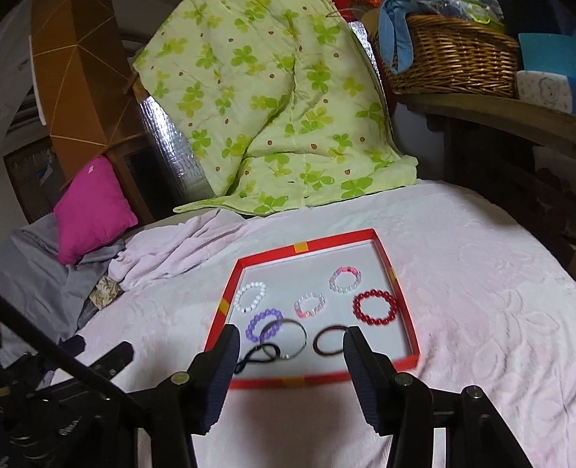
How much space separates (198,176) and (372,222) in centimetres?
81.9

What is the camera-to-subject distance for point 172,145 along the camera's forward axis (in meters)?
1.007

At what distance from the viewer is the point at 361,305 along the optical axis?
324mm

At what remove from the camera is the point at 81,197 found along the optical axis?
0.722 meters

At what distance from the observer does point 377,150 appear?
0.806 meters

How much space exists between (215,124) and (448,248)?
2.852 ft

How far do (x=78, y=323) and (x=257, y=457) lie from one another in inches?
28.29

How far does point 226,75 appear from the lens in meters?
0.778

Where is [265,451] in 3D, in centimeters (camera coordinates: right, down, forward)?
(-2.5, 22.2, 18.7)

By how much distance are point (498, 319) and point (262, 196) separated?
715 millimetres

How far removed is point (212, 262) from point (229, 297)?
20.9 centimetres

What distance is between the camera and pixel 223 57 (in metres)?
0.746

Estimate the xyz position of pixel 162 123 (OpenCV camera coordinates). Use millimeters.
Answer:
(-557, -515, 958)

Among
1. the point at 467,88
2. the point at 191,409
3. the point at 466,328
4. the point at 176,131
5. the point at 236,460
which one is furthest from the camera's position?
the point at 176,131

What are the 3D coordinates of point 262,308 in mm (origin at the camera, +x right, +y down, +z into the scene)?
(-40, 115, 379)

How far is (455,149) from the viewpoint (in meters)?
0.843

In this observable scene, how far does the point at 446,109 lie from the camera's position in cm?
51.9

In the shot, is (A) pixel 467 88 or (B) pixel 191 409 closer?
(B) pixel 191 409

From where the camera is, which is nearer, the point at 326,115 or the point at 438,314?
the point at 438,314

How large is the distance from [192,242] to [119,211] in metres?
0.397

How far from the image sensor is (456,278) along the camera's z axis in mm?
311

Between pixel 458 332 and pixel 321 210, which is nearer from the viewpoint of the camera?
pixel 458 332

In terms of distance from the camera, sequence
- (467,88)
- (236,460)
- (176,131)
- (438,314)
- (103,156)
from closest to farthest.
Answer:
(236,460)
(438,314)
(467,88)
(103,156)
(176,131)
